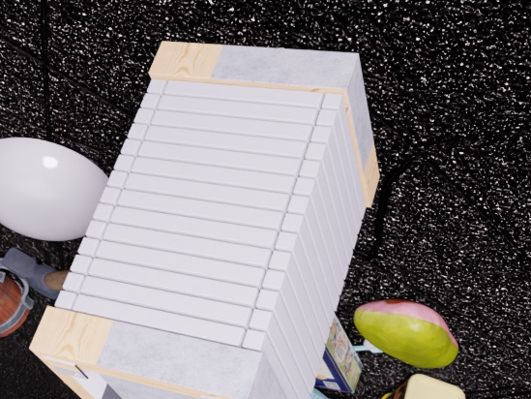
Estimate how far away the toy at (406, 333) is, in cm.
87.4
